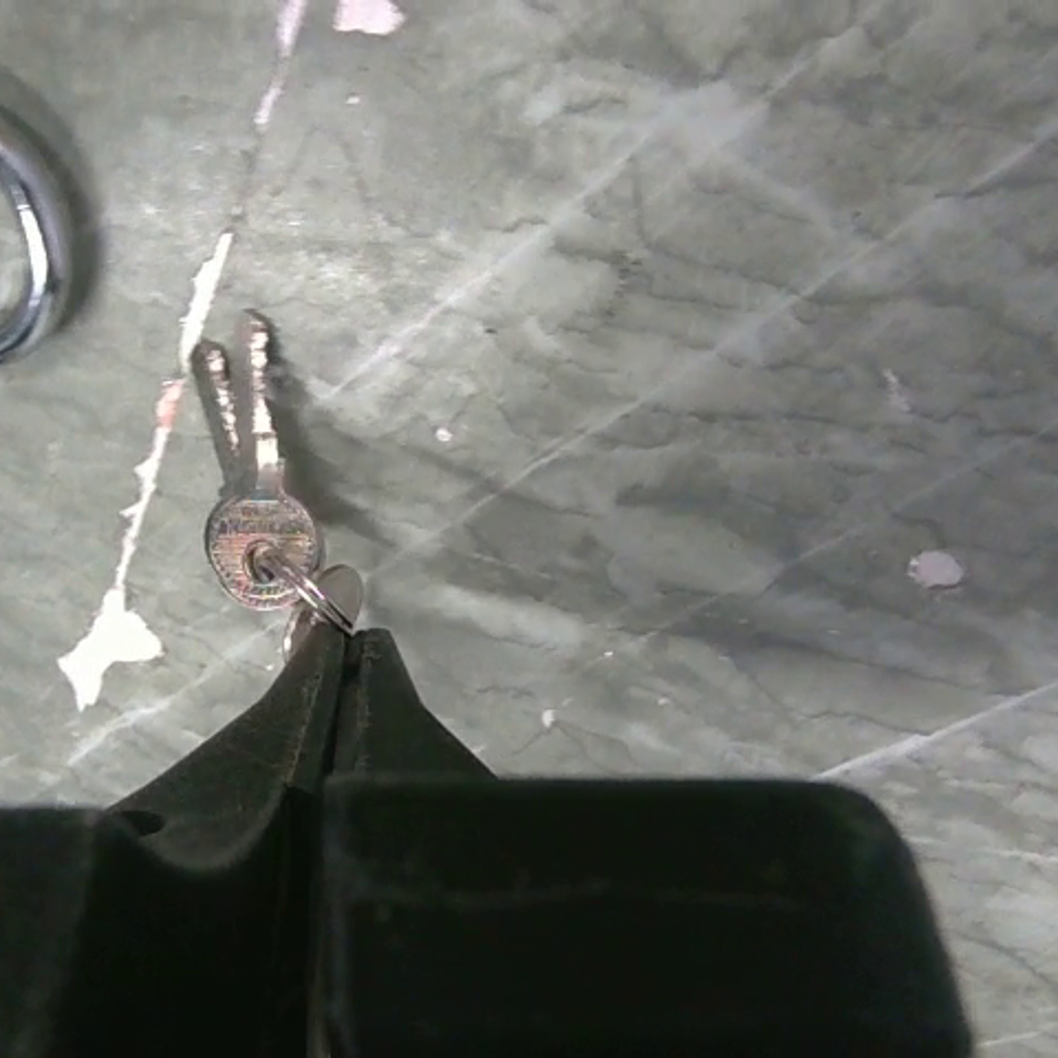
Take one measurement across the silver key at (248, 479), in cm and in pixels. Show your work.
Physical span ~ 4.4 cm
Endpoints: (214, 344), (280, 607)
Span in pixels = sqrt((280 - 214)**2 + (607 - 344)**2) = 271 px
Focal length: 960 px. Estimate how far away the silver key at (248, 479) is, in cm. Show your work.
Distance from the camera = focal length * physical span / span in pixels = 960 * 4.4 / 271 = 15.6 cm
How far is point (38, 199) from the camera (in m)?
0.14
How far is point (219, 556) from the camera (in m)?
0.15
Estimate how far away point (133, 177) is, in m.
0.14
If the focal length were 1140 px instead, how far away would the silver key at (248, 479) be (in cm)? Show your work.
Distance from the camera = focal length * physical span / span in pixels = 1140 * 4.4 / 271 = 18.5 cm
